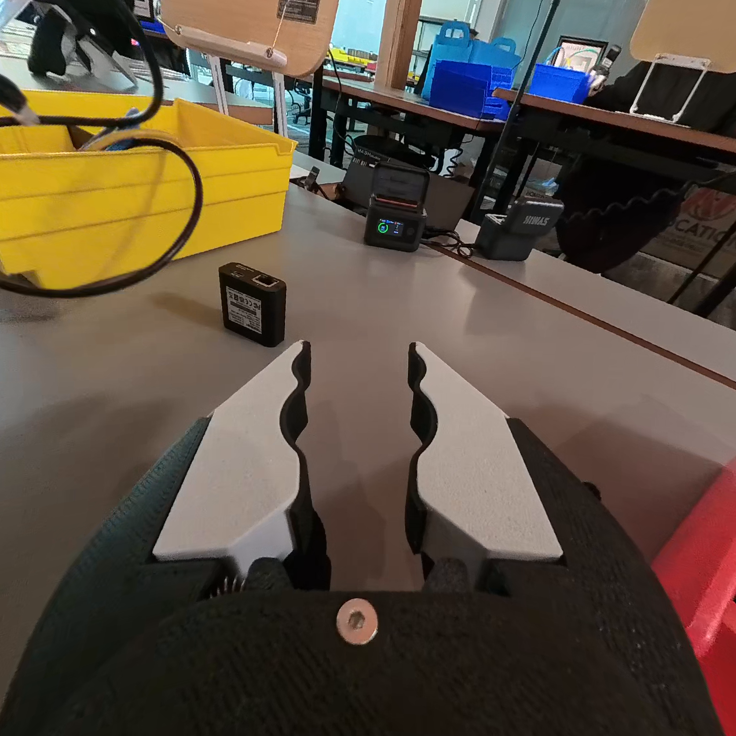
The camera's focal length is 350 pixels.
**If you measured straight from pixel (167, 544) to pixel (52, 309) with a ruler, what would you get, in centimeters? A rough figure will do.**
31

**If you measured straight from pixel (613, 418) to pixel (499, 112) with a ruler, what would you get, in centimeters? A rough figure will do.**
194

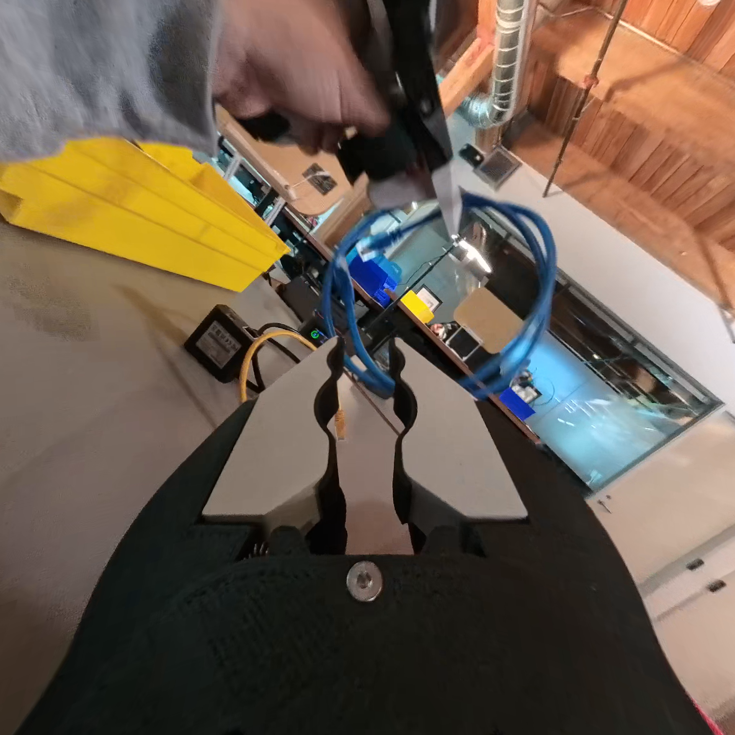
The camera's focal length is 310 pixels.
**If you measured straight from pixel (664, 541) to pixel (692, 724) with a ruler, what would you get, in centimeters? A rough figure will do.**
475

**If you measured straight from pixel (670, 293) to pixel (648, 588) with a ruler, what would you get, in centimeters? A rough figure will do.**
307

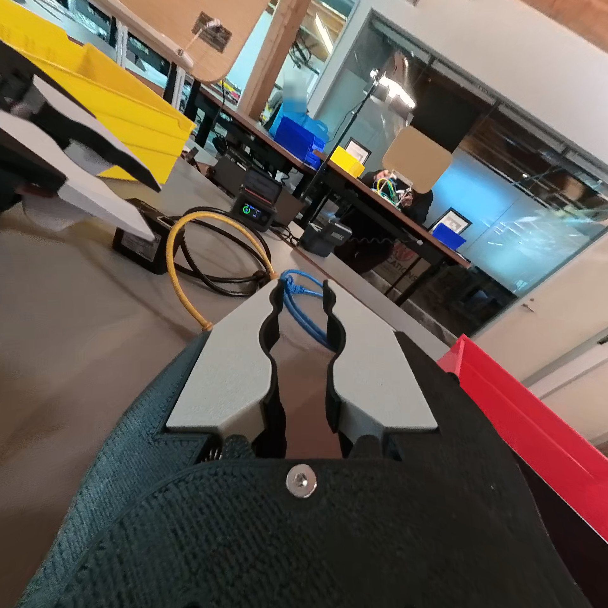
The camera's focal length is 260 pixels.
**If you measured straight from pixel (518, 560) to pixel (424, 88) with a ruler, what would you get, in centimeters? A rough figure will do.**
440

**If you measured straight from pixel (419, 167) to pixel (303, 151) with a ruler, what would you get, in centimeters? A rough figure will do.**
77

